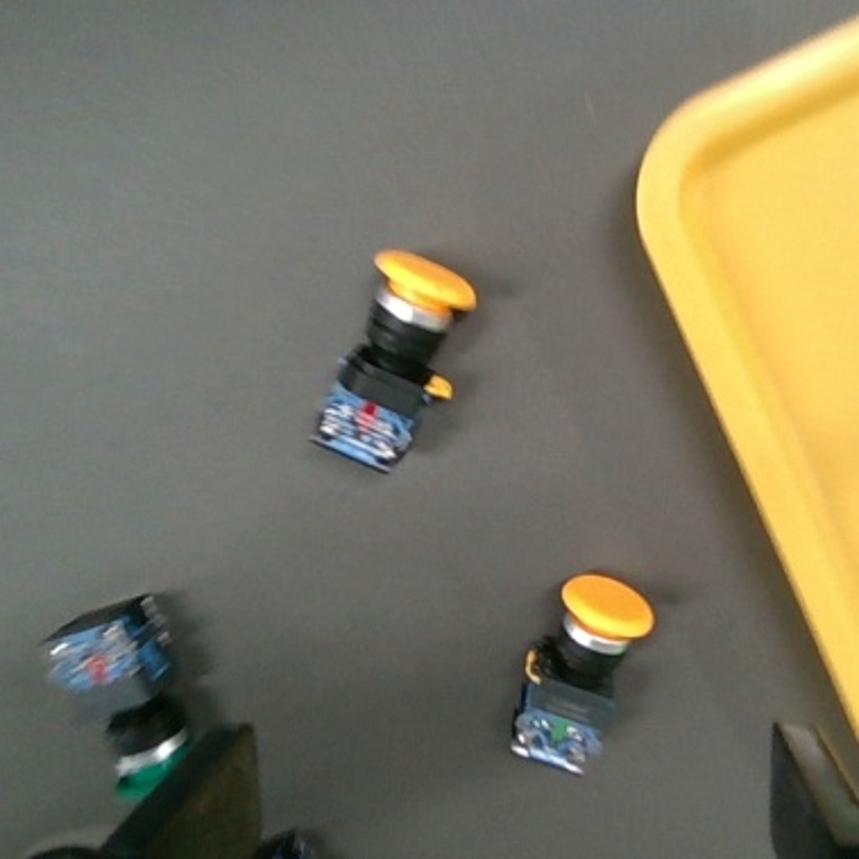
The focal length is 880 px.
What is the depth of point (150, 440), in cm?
34.7
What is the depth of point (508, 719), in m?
0.381
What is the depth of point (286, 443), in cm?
34.9
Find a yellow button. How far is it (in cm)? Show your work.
Position in the image: (610, 610)
Endpoints: (565, 587), (649, 629)
Size in pixels = √((649 - 565)² + (629 - 587)²) = 94 px
Physical size ≈ 3.5 cm
Distance from the camera = focal length · physical size / size in pixels = 880 · 3.5 / 94 = 32.8 cm
